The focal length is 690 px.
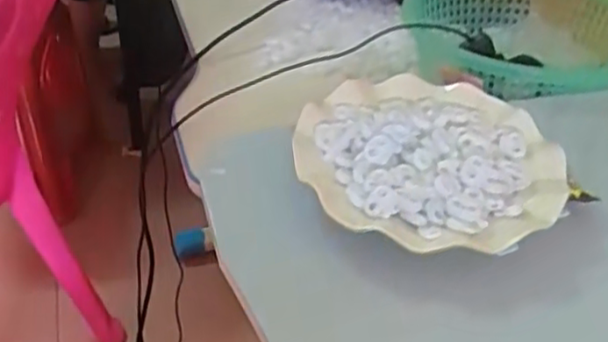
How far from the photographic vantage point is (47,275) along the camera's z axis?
1231mm

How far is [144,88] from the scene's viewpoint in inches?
69.63

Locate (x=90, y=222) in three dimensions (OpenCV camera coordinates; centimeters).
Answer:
(-45.6, 11.0, 148.4)

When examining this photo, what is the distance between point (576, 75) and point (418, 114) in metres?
0.205

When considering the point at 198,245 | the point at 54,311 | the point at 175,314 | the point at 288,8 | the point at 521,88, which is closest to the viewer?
the point at 521,88

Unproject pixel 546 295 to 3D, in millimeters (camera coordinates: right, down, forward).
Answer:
(145, 75, 415)

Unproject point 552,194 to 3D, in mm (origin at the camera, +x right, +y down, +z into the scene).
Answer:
(160, 15, 445)

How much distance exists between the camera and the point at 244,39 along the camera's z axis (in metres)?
0.771

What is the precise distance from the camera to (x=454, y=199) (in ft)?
1.391

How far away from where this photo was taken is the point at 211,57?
72.7cm

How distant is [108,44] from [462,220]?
5.705 feet

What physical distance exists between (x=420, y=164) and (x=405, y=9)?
27.4 centimetres

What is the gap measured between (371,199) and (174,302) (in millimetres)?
739

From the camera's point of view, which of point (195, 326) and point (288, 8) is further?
point (195, 326)

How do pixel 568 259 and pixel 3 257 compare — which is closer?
pixel 568 259

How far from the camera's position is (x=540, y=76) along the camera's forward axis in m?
0.596

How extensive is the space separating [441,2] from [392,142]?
296 mm

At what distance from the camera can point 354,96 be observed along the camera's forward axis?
1.660 ft

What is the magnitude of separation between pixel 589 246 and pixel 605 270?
1.8cm

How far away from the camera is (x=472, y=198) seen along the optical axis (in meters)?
0.432

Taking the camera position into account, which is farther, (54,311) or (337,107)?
(54,311)

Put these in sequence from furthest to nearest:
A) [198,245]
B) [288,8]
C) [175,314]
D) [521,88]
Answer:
1. [198,245]
2. [175,314]
3. [288,8]
4. [521,88]

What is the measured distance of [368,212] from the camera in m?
0.423
